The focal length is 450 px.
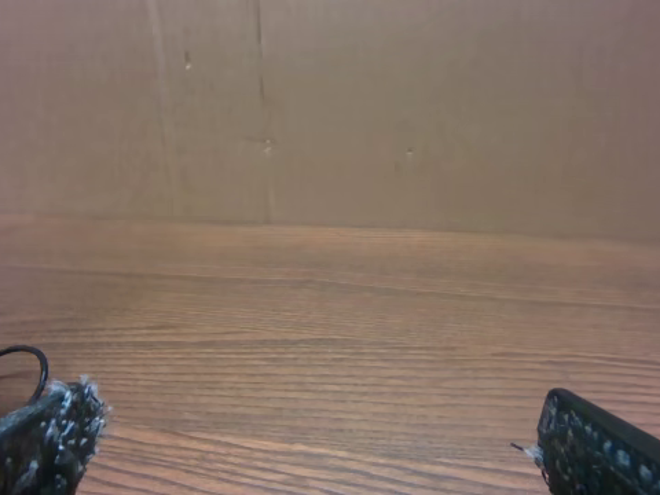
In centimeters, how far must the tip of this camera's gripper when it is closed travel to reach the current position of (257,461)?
23.2

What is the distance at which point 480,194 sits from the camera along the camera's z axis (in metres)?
0.599

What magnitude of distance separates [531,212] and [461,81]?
19.9cm

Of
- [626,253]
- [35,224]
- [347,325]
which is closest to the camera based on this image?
[347,325]

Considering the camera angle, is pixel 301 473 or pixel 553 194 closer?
pixel 301 473

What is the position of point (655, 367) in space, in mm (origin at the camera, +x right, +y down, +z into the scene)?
(272, 101, 373)

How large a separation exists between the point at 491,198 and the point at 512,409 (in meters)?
0.334

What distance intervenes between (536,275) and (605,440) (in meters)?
0.476

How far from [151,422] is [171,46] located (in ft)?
1.525

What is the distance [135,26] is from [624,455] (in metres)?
0.657

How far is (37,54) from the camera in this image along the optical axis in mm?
593

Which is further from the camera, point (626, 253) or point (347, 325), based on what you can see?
point (626, 253)

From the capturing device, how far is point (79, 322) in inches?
17.16

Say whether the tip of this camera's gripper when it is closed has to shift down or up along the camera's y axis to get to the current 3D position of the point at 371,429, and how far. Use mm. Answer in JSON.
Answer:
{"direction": "down", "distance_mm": 96}

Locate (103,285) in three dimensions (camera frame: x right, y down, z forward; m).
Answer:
(-0.255, 0.043, 0.499)

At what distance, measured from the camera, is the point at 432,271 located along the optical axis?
0.523m

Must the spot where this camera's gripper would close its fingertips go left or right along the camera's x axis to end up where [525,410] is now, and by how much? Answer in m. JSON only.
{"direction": "right", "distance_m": 0.147}

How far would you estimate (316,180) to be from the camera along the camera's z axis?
24.35 inches

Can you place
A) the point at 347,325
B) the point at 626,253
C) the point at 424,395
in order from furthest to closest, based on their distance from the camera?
the point at 626,253, the point at 347,325, the point at 424,395

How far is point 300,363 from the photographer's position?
38.0 cm

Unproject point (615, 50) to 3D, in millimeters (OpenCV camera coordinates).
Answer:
(327, -226, 509)

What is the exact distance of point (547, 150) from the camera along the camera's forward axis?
0.565m

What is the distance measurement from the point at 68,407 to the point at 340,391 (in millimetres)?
290

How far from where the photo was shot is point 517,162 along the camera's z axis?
0.576 m

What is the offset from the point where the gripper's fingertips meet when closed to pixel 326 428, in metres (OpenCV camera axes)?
(-0.001, 0.095, 0.225)

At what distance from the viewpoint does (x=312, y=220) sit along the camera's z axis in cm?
64.4

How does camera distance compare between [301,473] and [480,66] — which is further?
[480,66]
